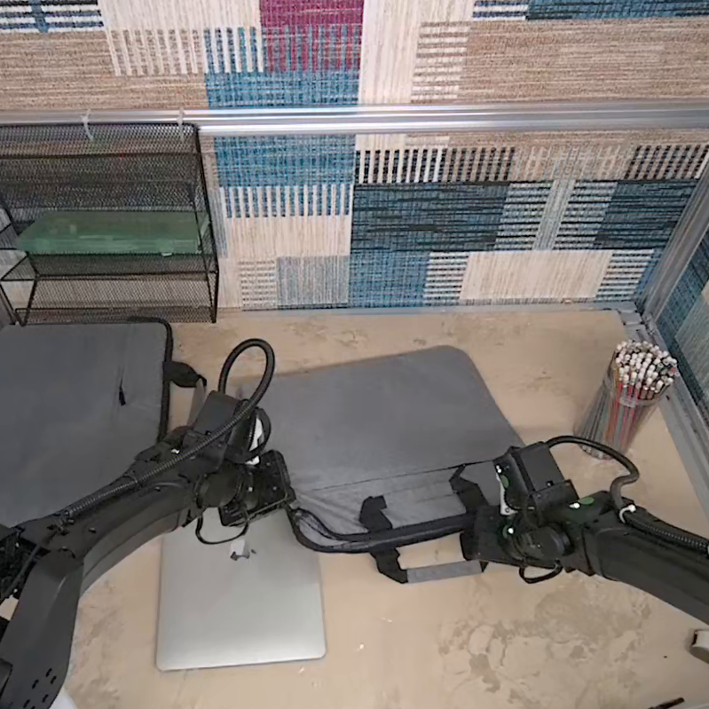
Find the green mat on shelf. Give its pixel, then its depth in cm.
(48, 231), 100.7 cm
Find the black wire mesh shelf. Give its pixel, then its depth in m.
(78, 225), 0.997 m
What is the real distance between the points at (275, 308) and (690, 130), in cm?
72.2
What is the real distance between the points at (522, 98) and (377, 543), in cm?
66.1
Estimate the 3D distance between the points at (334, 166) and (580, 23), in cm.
37.9
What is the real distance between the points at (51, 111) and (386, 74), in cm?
47.2
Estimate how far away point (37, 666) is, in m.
0.459
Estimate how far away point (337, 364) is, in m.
1.153
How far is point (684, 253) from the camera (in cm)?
116.0
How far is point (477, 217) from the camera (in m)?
1.135
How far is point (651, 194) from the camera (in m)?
1.098
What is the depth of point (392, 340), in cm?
119.0
